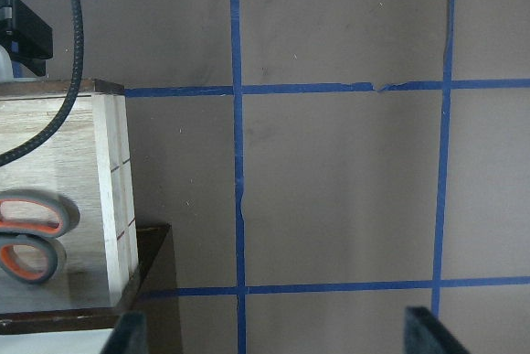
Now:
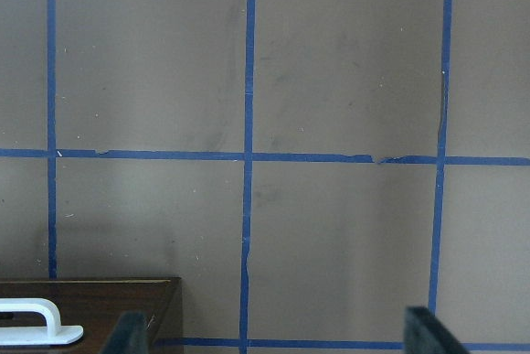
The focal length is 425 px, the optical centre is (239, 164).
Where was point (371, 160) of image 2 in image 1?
[371, 88]
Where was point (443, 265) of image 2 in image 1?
[450, 199]
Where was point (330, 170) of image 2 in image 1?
[327, 101]
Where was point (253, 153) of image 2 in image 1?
[243, 85]
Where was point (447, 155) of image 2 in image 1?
[453, 78]
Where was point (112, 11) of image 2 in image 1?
out of view
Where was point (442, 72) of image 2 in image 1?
out of view
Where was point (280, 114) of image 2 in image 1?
[271, 41]
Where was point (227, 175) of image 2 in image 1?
[216, 111]
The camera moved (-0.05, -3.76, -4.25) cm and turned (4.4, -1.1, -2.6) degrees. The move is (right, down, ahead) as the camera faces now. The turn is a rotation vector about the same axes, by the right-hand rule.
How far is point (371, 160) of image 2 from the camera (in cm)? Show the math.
Match in image 1: (371, 88)
Lens distortion: small
With the camera's turn undone = (371, 88) rotated by (-4.4, 1.1, 2.6) degrees = (381, 127)
Disparity in y = 127 − 160 = -33 px
Pixels from centre = 127 − 164 = -37 px
Depth = (focal length × move down − pixels from centre × move ahead) ÷ disparity = (425 × (-3.76) − (-37) × (-4.25)) ÷ (-33) = (-1598 − 157.25) ÷ (-33) = -1755.25 ÷ (-33) = 53.2 cm
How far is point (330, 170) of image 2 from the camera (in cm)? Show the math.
Match in image 1: (327, 101)
Lens distortion: small
With the camera's turn undone = (327, 101) rotated by (-4.4, 1.1, 2.6) degrees = (337, 138)
Disparity in y = 138 − 170 = -32 px
Pixels from centre = 138 − 164 = -26 px
Depth = (focal length × move down − pixels from centre × move ahead) ÷ disparity = (425 × (-3.76) − (-26) × (-4.25)) ÷ (-32) = (-1598 − 110.5) ÷ (-32) = -1708.5 ÷ (-32) = 53.4 cm
